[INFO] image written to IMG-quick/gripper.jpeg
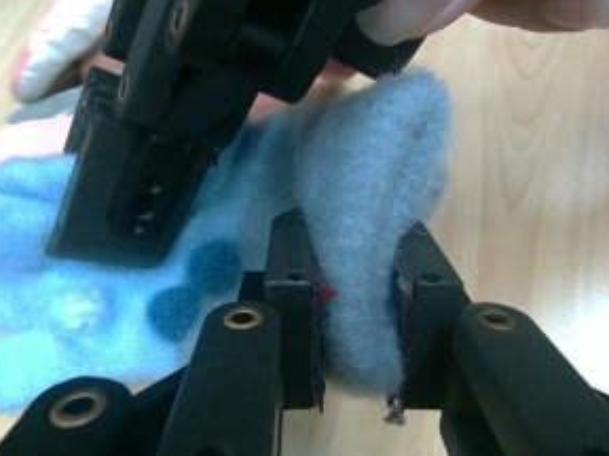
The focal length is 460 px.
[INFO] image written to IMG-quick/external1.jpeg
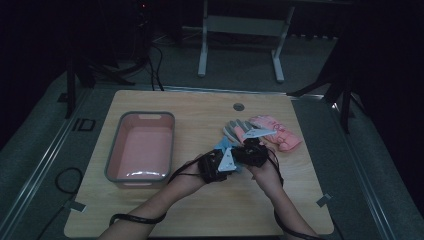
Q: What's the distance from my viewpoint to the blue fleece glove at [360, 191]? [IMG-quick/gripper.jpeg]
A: 8.7cm from the camera.
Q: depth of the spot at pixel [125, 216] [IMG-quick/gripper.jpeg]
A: Roughly 10.2cm from the viewpoint.
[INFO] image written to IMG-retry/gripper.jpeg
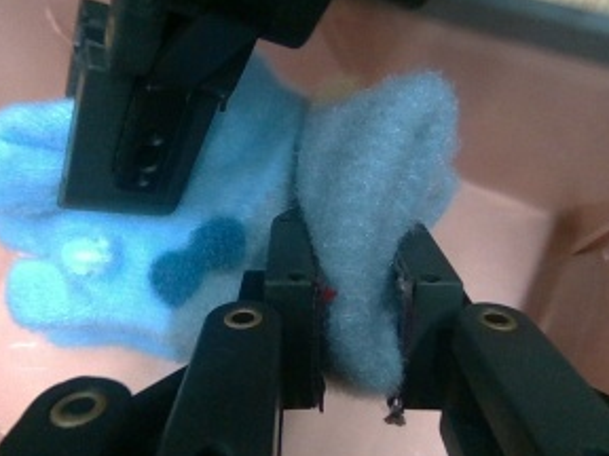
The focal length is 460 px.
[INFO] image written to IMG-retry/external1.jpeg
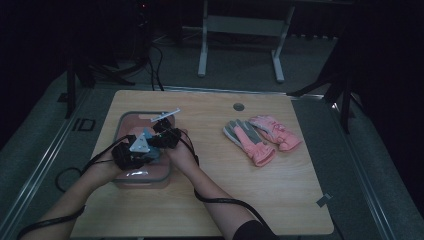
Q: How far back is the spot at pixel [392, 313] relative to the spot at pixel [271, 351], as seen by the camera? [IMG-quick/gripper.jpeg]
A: Approximately 2.1cm.
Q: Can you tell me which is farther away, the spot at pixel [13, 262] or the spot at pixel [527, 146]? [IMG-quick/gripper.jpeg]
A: It would be the spot at pixel [527, 146].
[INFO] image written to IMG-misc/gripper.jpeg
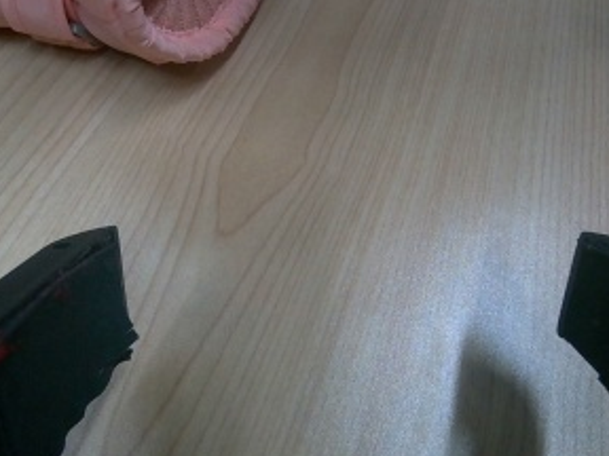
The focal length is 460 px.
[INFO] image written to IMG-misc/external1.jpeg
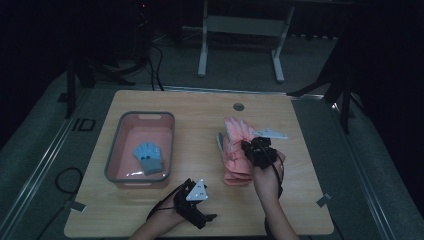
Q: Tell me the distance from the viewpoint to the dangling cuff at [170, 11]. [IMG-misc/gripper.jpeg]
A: About 15.7cm from the camera.
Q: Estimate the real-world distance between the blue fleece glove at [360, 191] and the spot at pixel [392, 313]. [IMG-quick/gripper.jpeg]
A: ~2.4cm
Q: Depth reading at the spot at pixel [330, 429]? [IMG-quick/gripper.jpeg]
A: The spot at pixel [330, 429] sits about 17.7cm away.
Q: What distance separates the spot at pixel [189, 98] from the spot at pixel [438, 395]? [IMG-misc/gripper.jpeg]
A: Somewhere around 11.3cm.
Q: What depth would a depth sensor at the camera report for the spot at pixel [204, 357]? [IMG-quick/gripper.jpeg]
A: The camera is 6.3cm from the spot at pixel [204, 357].
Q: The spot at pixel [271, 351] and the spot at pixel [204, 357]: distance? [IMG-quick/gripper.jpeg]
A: Best guess: 0.9cm.
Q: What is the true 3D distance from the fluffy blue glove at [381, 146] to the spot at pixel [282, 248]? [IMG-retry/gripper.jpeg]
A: About 2.6cm, straight-line.
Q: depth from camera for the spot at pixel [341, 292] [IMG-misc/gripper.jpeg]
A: 11.4cm or so.
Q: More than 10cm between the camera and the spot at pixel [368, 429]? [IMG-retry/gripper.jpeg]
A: Yes.
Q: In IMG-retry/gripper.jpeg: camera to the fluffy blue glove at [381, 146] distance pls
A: It's roughly 8.6cm from the lens.
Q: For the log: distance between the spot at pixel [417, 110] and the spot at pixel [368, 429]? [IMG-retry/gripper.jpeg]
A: Around 11.8cm, point to point.
